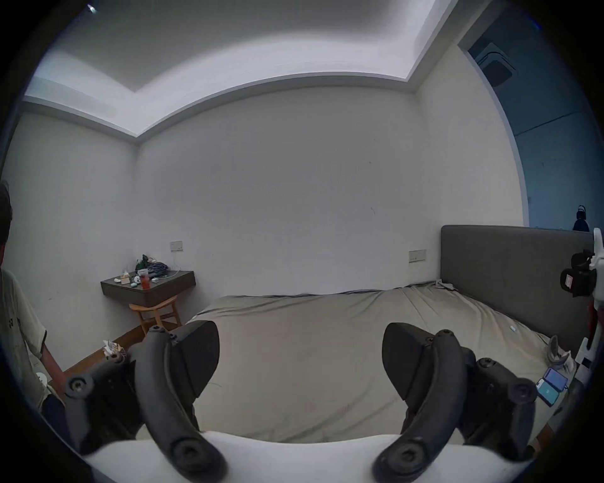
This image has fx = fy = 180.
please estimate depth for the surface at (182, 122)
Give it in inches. It's 54.1 in away.
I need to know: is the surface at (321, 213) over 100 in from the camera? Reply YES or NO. NO
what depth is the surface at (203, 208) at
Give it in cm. About 143.3 cm.
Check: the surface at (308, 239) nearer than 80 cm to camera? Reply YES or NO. NO
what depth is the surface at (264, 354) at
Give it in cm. The surface at (264, 354) sits about 71.6 cm away.
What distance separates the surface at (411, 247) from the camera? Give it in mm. About 1314 mm from the camera.
